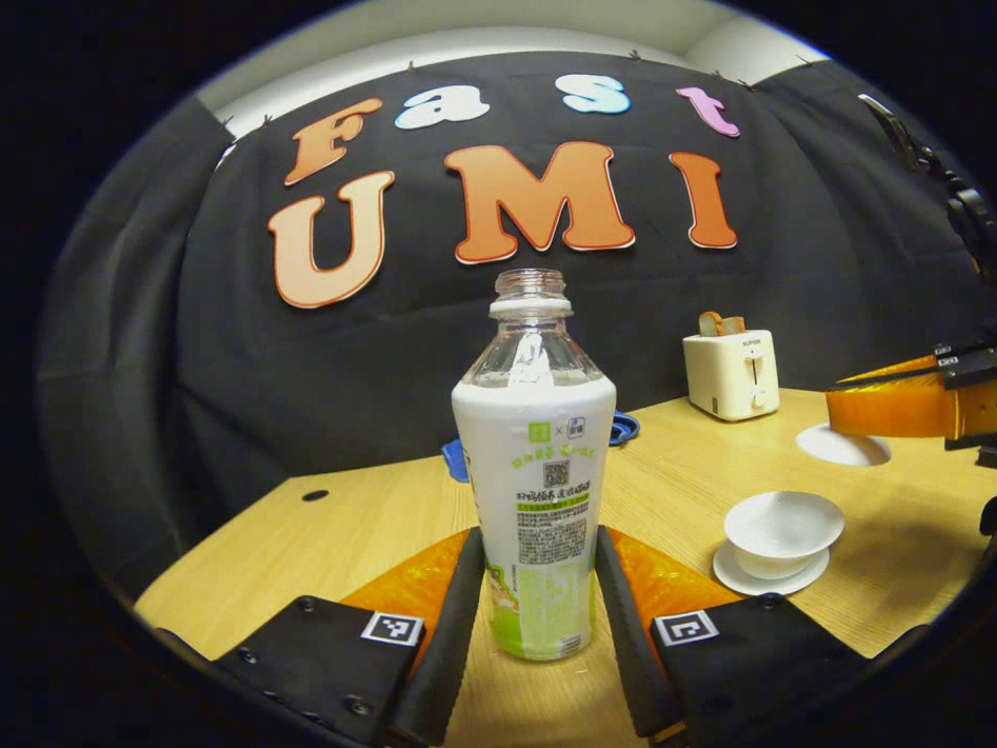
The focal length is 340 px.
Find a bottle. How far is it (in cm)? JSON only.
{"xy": [534, 396], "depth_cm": 9.1}
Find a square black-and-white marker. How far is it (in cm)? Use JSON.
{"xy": [384, 623], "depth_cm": 6.0}
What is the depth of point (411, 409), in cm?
55.6
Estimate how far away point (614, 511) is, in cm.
29.6
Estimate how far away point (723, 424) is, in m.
0.477
